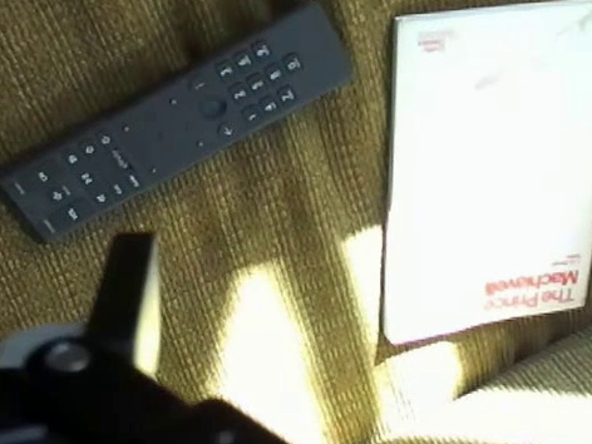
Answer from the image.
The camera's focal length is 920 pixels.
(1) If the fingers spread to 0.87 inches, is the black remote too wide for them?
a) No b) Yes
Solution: b
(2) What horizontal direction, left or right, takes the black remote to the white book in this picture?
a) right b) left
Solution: a
